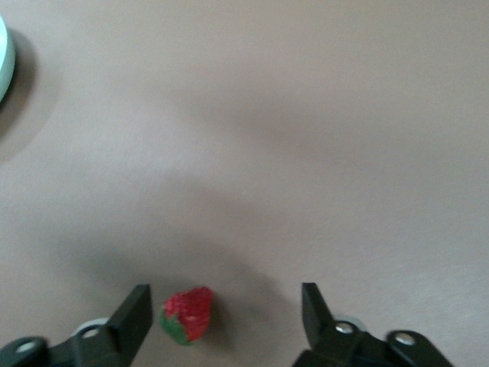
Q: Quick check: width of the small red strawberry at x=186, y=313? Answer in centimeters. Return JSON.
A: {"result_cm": 3.9}
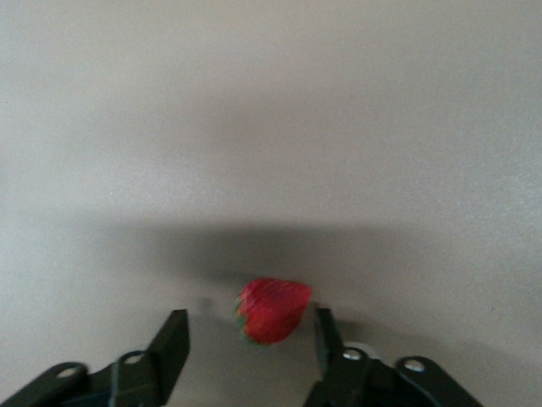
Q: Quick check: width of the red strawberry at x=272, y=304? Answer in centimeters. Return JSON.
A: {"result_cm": 3.2}
